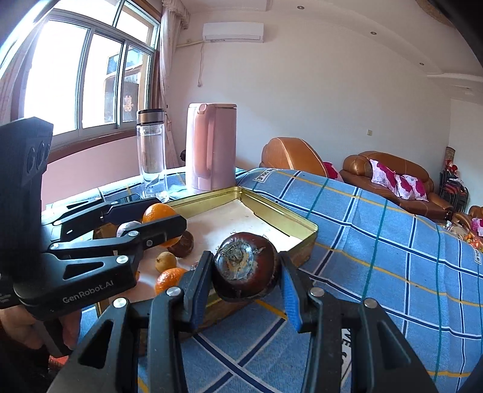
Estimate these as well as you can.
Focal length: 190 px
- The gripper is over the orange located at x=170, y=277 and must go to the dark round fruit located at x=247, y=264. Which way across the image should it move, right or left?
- right
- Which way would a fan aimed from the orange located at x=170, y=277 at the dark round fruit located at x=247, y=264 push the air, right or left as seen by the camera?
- right
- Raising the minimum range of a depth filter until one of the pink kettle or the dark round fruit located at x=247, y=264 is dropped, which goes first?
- the dark round fruit
